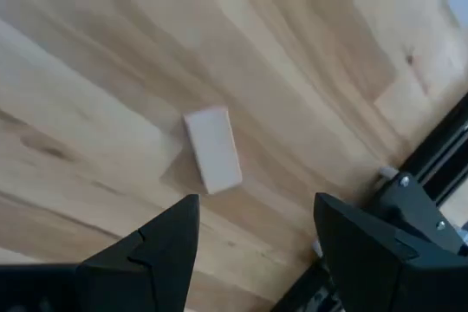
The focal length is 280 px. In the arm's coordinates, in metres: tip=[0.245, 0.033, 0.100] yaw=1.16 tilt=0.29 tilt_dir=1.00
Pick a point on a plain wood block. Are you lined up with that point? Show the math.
Plain wood block: at (207, 122)
Where the gripper would land: (207, 127)
Offset right in the image: about 0.001 m
Offset up in the image: about 0.004 m
Image right, in the arm's axes = (cos(yaw), sin(yaw)) = (cos(1.16), sin(1.16)) = (0.399, 0.917)
Image up, in the arm's axes = (-sin(yaw), cos(yaw)) = (-0.917, 0.399)
Move = offset right * image right + offset up * image up = 0.001 * (0.399, 0.917) + 0.004 * (-0.917, 0.399) = (-0.003, 0.003) m
Goal = tip + move = (0.245, 0.033) + (-0.003, 0.003) = (0.242, 0.036) m
Length of the move = sqrt((-0.003)^2 + 0.003^2) = 0.004 m
Lined up (within 0.02 m)? 0.004 < 0.02, so yes
